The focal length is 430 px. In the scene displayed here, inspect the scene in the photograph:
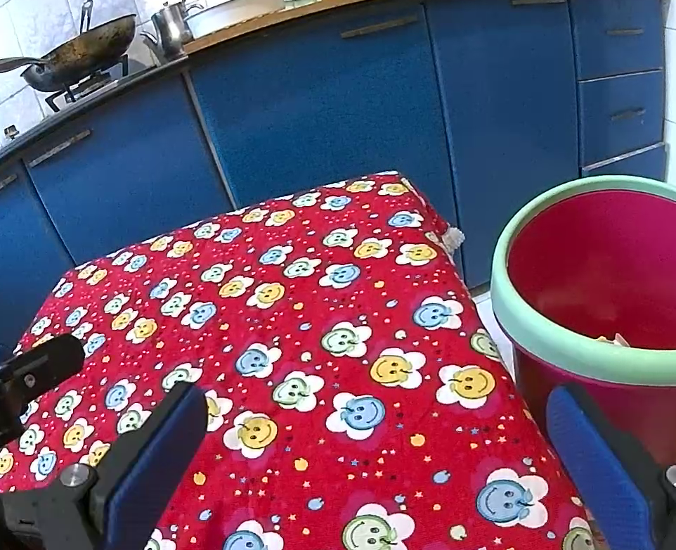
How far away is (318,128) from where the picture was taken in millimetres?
793

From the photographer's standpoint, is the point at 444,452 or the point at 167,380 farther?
the point at 167,380

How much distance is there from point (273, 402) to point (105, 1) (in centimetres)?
124.1

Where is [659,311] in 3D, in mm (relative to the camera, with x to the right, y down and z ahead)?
(337, 41, 362)

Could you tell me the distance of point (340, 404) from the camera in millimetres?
284

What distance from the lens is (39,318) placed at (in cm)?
52.6

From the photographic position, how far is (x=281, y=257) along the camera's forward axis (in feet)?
1.529

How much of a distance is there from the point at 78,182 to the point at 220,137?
0.304 m

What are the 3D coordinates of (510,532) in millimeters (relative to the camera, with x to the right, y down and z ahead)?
(84, 131, 177)

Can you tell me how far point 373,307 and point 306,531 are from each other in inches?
7.49

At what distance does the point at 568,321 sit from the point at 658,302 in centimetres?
10.6

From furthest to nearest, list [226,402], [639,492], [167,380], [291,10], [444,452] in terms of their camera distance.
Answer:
[291,10], [167,380], [226,402], [444,452], [639,492]

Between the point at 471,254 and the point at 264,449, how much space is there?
2.887 ft

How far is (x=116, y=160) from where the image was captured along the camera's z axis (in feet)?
2.383

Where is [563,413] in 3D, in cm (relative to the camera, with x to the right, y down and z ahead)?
(5.7, 3.6, 9.6)

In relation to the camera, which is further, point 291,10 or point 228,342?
point 291,10

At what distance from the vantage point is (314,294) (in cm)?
39.5

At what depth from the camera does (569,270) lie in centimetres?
39.4

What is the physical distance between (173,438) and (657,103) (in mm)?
1386

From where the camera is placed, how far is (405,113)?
2.671ft

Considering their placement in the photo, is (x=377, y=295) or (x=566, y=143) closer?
(x=377, y=295)

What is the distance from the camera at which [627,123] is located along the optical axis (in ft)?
3.085

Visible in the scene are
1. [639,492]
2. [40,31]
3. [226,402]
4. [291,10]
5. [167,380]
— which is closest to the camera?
[639,492]
